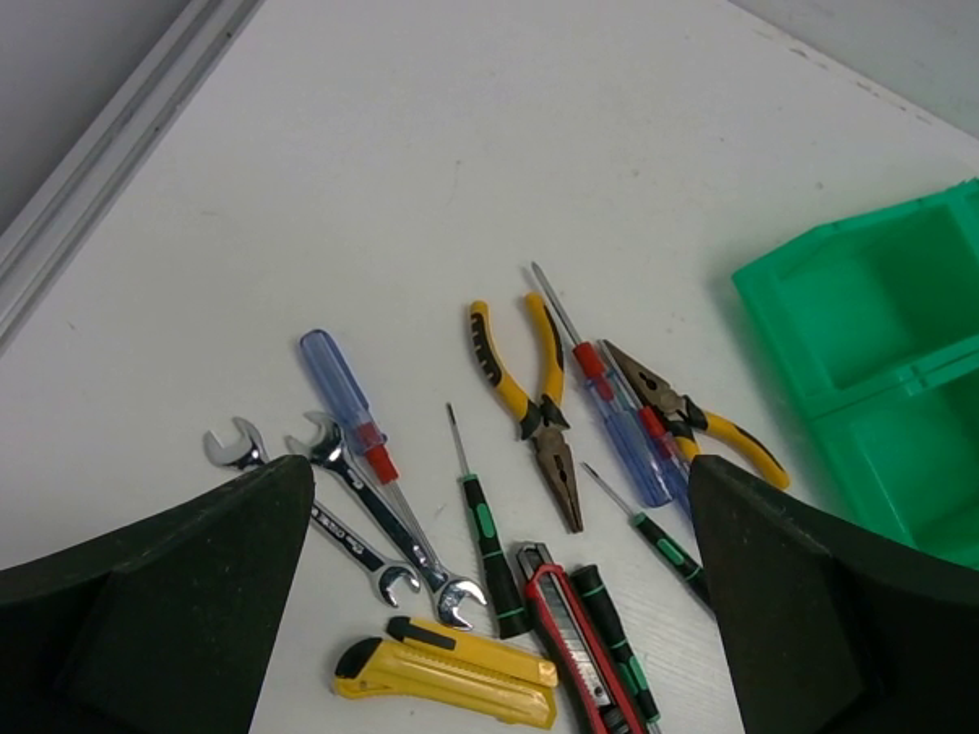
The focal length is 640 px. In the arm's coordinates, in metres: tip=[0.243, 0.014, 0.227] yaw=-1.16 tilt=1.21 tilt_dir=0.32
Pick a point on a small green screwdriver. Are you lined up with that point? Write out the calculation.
Small green screwdriver: at (684, 564)
Going straight down, the gripper lands at: (413, 549)
Gap right in the image: about 0.172 m
Gap up in the image: about -0.006 m
Image right, in the arm's axes = (cos(yaw), sin(yaw)) = (cos(-1.16), sin(-1.16)) = (0.399, -0.917)
Image up, in the arm's axes = (-sin(yaw), cos(yaw)) = (0.917, 0.399)
Move = gap right * image right + gap up * image up = 0.172 * (0.399, -0.917) + (-0.006) * (0.917, 0.399) = (0.063, -0.160) m
New position = tip + move = (0.243, 0.014) + (0.063, -0.160) = (0.306, -0.146) m
Length of the move = sqrt(0.063^2 + (-0.160)^2) = 0.172 m
Lined up (within 0.02 m)? 0.172 >= 0.02, so no
